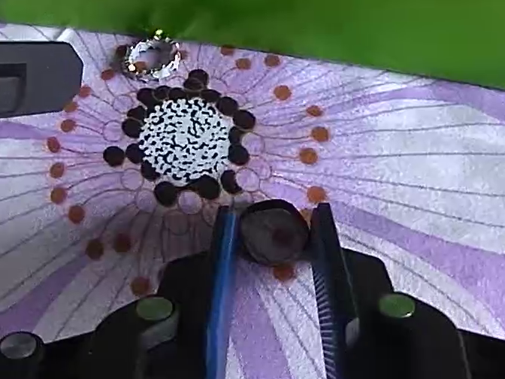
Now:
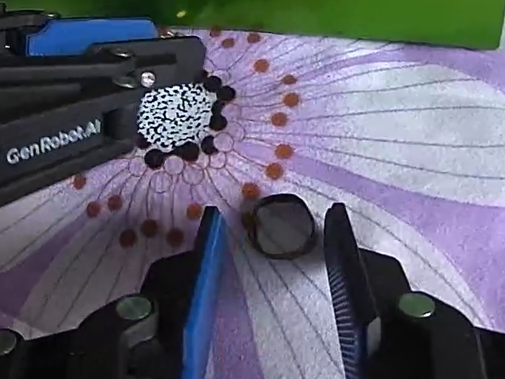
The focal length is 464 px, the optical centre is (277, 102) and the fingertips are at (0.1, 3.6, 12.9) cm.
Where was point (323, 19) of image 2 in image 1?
[346, 45]
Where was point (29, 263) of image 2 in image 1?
[20, 308]
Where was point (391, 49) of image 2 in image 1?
[420, 85]
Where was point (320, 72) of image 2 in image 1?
[348, 106]
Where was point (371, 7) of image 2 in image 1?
[396, 36]
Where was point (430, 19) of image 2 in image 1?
[462, 58]
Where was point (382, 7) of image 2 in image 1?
[409, 38]
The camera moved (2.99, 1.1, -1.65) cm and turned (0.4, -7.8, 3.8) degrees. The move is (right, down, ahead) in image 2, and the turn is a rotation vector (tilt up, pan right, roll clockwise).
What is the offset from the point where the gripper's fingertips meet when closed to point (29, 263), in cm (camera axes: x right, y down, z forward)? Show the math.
Match in image 1: (20, 308)
Lens distortion: significant, but it mostly cancels in the depth
Without the rotation = (20, 308) rotated by (-0.4, 7.8, -3.8) degrees = (110, 313)
Disparity in x = 110 - 29 = 81 px
Pixels from centre = 110 - 277 = -167 px
Depth = (focal length · move right - pixels from centre · move ahead) / disparity = (464 · 2.99 - (-167) · (-1.65)) / 81 = (1387.36 - 275.55) / 81 = 1111.81 / 81 = 13.7 cm
Right of the camera ≈ -8.6 cm
Down from the camera ≈ 5.6 cm
From the fingertips = (right, down, depth) - fingertips = (-8.6, 5.6, 13.7) - (0.1, 3.6, 12.9) = (-8.7, 2.0, 0.8) cm
Would closing now pinch that exact spot? no
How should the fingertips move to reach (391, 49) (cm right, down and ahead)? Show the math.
Match in image 1: (420, 85)
Lens distortion: small
Without the rotation = (420, 85) rotated by (-0.4, 7.8, -3.8) degrees = (491, 75)
Disparity in x = 491 - 391 = 100 px
Pixels from centre = 491 - 277 = 214 px
Depth = (focal length · move right - pixels from centre · move ahead) / disparity = (464 · 2.99 - 214 · (-1.65)) / 100 = (1387.36 - (-353.1)) / 100 = 1740.46 / 100 = 17.4 cm
Right of the camera = (x - centre x) · depth / focal length = (391 - 277) · 17.4 / 464 = 4.3 cm
Down from the camera = (y - centre y) · depth / focal length = (49 - 102) · 17.4 / 464 = -2.0 cm
From the fingertips = (right, down, depth) - fingertips = (4.3, -2.0, 17.4) - (0.1, 3.6, 12.9) = (4.2, -5.6, 4.5) cm
Would closing now pinch that exact spot? no
